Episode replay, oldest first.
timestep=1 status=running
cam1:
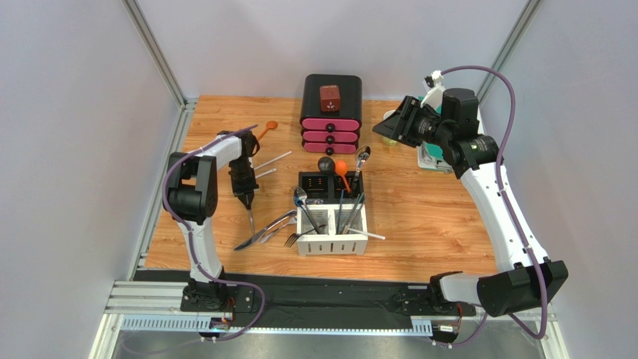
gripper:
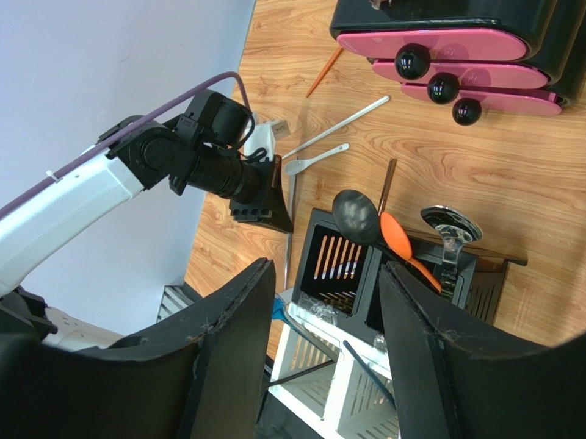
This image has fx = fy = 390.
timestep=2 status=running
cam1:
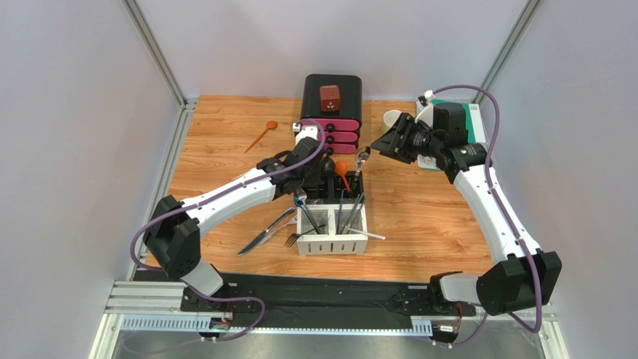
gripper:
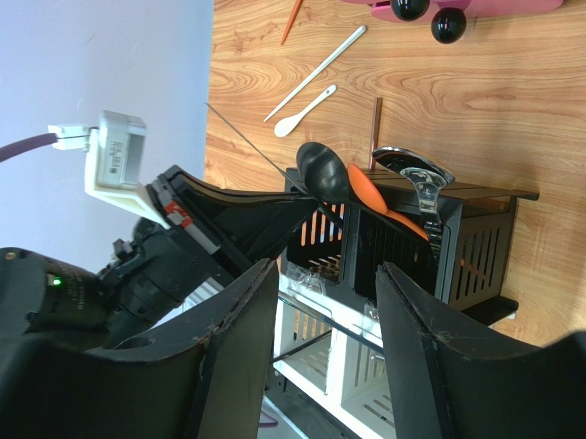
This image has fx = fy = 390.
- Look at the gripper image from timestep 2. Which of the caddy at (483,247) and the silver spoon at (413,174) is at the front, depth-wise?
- The silver spoon.
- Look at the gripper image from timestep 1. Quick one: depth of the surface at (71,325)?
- 49.2 centimetres.
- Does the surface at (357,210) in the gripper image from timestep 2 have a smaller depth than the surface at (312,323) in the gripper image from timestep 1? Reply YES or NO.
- YES.
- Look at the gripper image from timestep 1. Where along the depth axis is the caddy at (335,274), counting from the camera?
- 46.2 centimetres.
